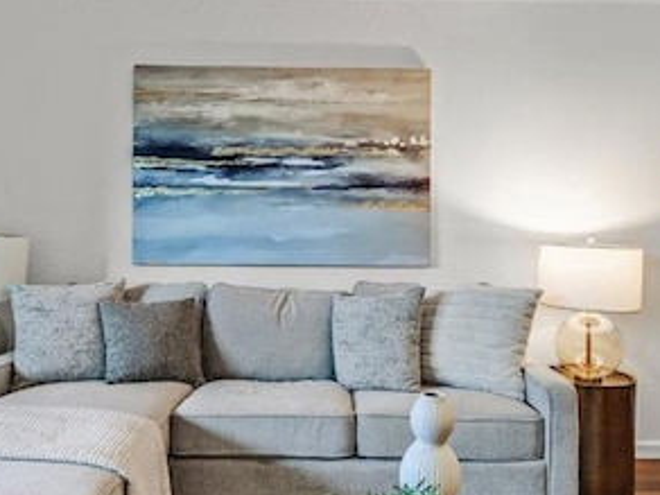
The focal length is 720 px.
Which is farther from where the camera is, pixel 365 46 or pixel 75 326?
pixel 365 46

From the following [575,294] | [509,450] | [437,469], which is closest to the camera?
[437,469]

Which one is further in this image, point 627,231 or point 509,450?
point 627,231

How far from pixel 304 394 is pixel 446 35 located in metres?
1.97

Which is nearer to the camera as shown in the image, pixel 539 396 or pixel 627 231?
pixel 539 396

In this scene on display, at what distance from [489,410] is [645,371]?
1.33 m

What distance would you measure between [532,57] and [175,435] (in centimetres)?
252

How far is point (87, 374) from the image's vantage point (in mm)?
3052

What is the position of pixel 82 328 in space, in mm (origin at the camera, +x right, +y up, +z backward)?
(-1052, -342, -3064)

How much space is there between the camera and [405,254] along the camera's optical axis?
3663mm

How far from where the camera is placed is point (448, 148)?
145 inches

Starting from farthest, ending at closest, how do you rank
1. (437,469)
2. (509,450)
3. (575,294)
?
(575,294) → (509,450) → (437,469)

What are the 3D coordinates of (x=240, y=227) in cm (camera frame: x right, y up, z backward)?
(-45, 11, -366)

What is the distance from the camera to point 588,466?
310 centimetres

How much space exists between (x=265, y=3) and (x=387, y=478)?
237cm

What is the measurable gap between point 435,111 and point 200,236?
4.47 feet

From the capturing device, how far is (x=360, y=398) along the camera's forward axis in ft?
9.59

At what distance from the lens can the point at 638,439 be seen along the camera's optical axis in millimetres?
3715

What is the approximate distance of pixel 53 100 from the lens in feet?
12.0

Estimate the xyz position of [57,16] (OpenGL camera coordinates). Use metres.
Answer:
(-1.40, 1.19, -3.65)

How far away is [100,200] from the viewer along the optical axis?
3.67 meters

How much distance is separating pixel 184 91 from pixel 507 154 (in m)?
1.69

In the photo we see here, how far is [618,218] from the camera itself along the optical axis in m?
3.68
